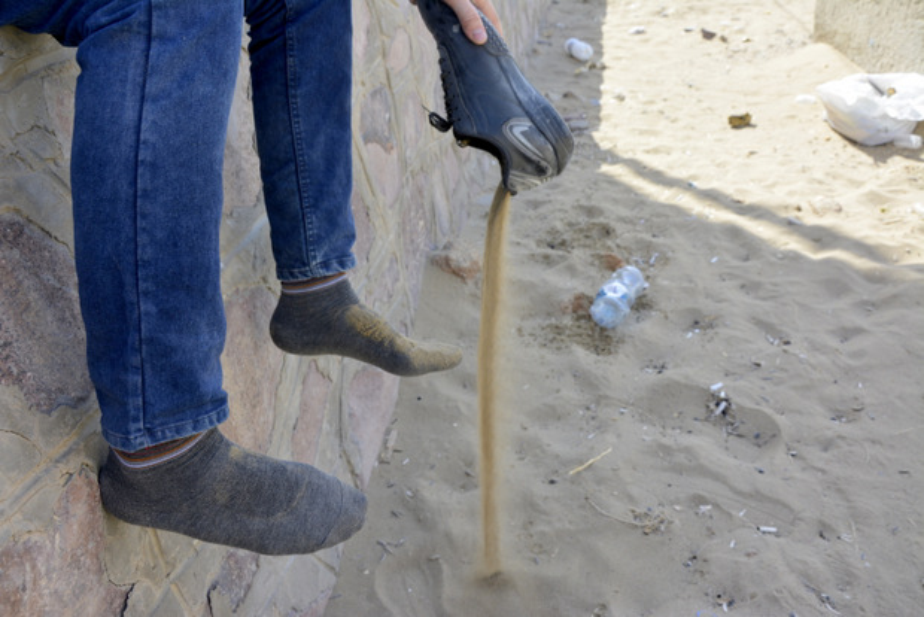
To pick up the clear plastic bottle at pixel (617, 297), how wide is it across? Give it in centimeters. 7
